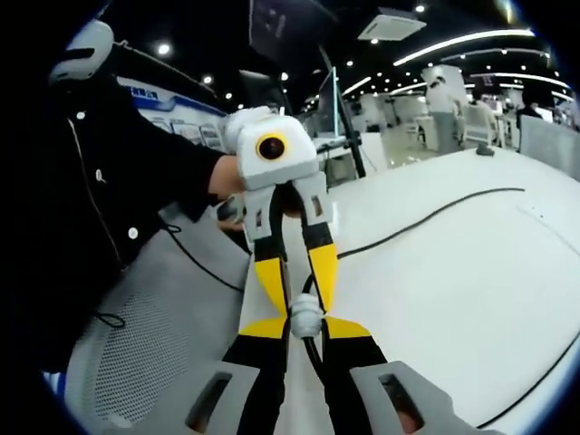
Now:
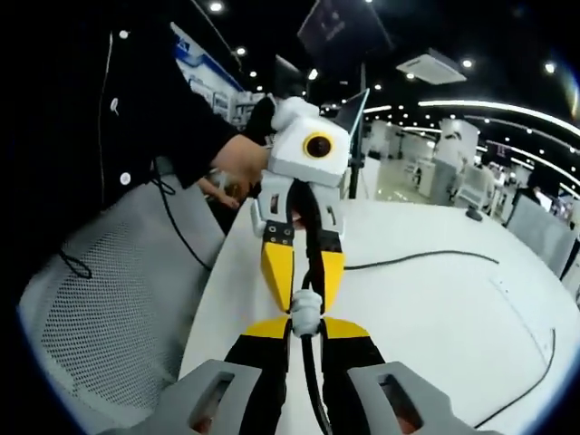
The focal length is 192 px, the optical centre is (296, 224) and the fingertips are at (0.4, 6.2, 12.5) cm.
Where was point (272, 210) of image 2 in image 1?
[258, 227]
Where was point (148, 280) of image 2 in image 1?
[186, 316]
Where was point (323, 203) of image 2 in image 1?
[308, 196]
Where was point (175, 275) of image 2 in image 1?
[210, 305]
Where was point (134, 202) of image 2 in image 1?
[152, 252]
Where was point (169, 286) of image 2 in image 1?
[208, 317]
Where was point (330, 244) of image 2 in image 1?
[318, 238]
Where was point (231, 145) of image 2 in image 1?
[220, 170]
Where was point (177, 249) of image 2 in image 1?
[204, 281]
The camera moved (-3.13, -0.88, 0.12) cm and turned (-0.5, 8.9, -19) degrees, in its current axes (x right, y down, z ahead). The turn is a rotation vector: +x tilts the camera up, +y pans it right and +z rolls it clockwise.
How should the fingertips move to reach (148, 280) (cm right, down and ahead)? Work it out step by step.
Match in image 1: (186, 316)
Lens distortion: too large to triangulate
Estimated depth: about 18.0 cm
Right of the camera: about -18.6 cm
Down from the camera: about 7.0 cm
From the fingertips = (right, down, depth) - fingertips = (-18.6, 7.0, 18.0) - (0.4, 6.2, 12.5) = (-19.0, 0.8, 5.5) cm
Between the fingers? no
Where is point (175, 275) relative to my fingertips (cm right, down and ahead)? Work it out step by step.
Match in image 1: (210, 305)
Lens distortion: too large to triangulate
Estimated depth: about 23.1 cm
Right of the camera: about -17.6 cm
Down from the camera: about 7.3 cm
From the fingertips = (right, down, depth) - fingertips = (-17.6, 7.3, 23.1) - (0.4, 6.2, 12.5) = (-18.0, 1.1, 10.6) cm
Between the fingers? no
